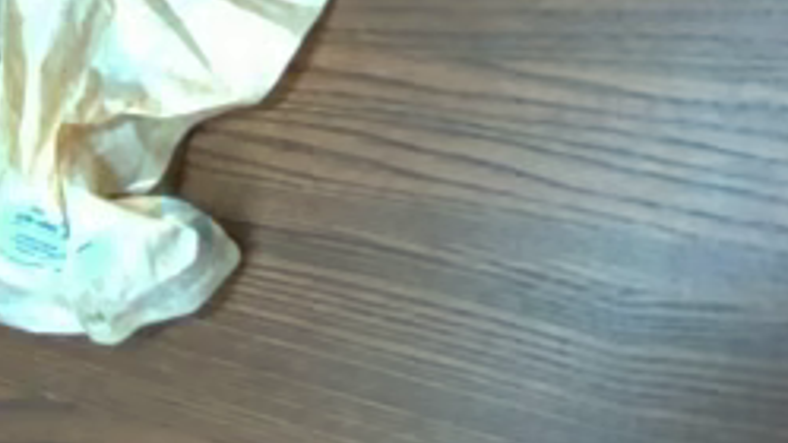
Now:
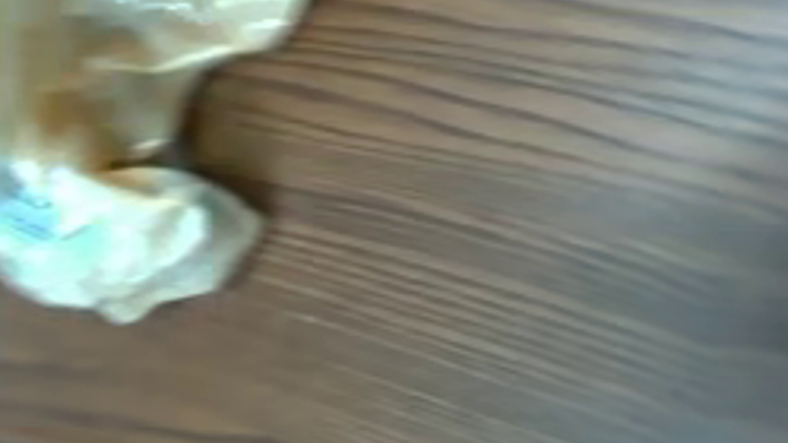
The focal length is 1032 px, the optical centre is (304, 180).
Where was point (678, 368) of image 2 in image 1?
[597, 367]
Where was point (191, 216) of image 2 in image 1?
[187, 237]
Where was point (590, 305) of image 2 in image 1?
[524, 317]
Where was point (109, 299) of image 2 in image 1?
[100, 316]
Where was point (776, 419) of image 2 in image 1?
[677, 405]
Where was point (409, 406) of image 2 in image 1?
[365, 416]
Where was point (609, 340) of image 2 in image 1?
[540, 346]
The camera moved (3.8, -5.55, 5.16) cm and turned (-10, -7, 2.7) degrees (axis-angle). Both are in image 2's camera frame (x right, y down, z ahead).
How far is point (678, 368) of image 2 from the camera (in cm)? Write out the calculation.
In image 1: (597, 367)
Lens distortion: small
With the camera's turn undone = (597, 367) rotated by (10, 7, -2.7) degrees = (738, 171)
Parallax in y = 171 - 368 = -197 px
Pixels from centre = 171 - 180 = -9 px
Depth = (focal length * move down - pixels from centre * move ahead) / parallax = (1032 * (-5.55) - (-9) * 5.16) / (-197) = (-5727.6 - (-46.44)) / (-197) = -5681.16 / (-197) = 28.8 cm
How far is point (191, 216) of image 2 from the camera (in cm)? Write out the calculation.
In image 1: (187, 237)
Lens distortion: small
With the camera's turn undone = (187, 237) rotated by (10, 7, -2.7) degrees = (312, 59)
Parallax in y = 59 - 216 = -157 px
Pixels from centre = 59 - 180 = -121 px
Depth = (focal length * move down - pixels from centre * move ahead) / parallax = (1032 * (-5.55) - (-121) * 5.16) / (-157) = (-5727.6 - (-624.36)) / (-157) = -5103.24 / (-157) = 32.5 cm
